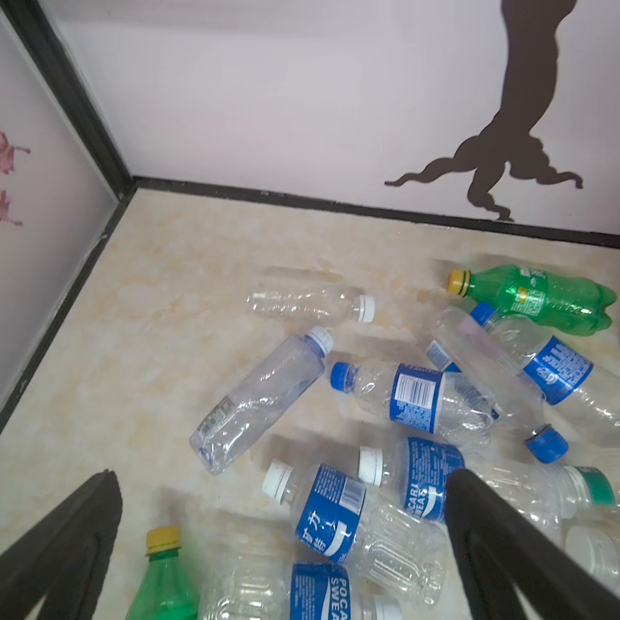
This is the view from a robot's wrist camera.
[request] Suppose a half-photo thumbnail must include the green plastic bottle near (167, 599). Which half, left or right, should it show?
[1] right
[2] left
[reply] 2
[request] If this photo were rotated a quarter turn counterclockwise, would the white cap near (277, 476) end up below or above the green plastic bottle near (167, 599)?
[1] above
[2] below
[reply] 1
